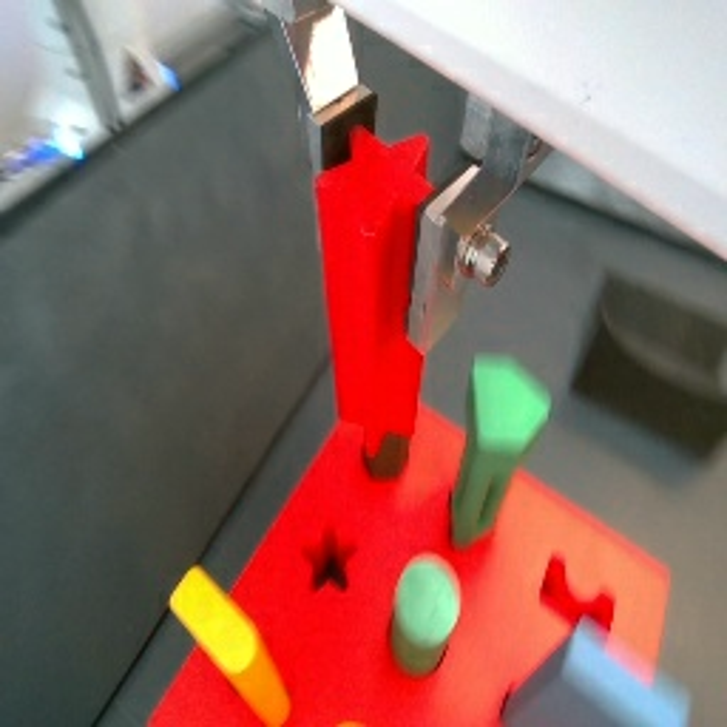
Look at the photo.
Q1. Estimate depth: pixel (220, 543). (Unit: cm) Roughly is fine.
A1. 35 cm.

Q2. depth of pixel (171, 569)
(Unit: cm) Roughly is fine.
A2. The camera is 32 cm from pixel (171, 569).

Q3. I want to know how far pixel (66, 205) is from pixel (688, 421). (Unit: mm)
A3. 493 mm

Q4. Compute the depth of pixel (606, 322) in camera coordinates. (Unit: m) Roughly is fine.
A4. Its depth is about 0.36 m.

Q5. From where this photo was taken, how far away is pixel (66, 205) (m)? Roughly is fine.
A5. 0.30 m.

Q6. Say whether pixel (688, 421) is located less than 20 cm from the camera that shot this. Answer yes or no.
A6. no

